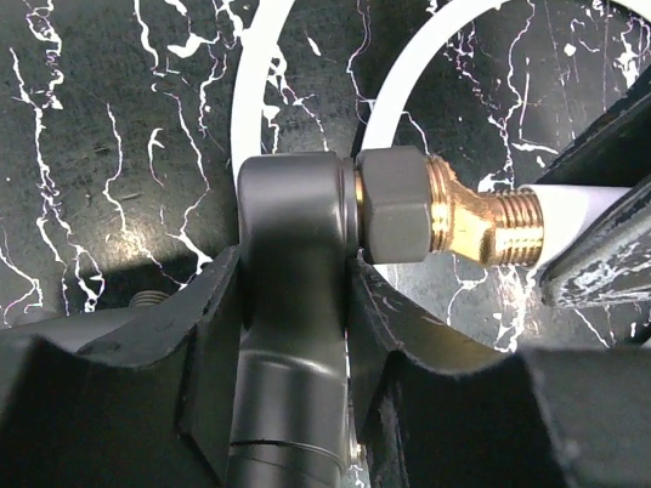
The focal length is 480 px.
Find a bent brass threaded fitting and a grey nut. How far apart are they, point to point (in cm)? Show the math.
Bent brass threaded fitting: at (488, 227), depth: about 11.4 cm
Grey nut: at (394, 177), depth: about 10.9 cm
Gap across the image: about 2.7 cm
Depth gap = 11.4 - 10.9 = 0.5 cm
Straight-line distance = sqrt(gap across the image^2 + depth gap^2) = sqrt(2.7^2 + 0.5^2) = 2.7 cm
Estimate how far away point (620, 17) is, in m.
0.26
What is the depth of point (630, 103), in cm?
11.1
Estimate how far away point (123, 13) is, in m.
0.22
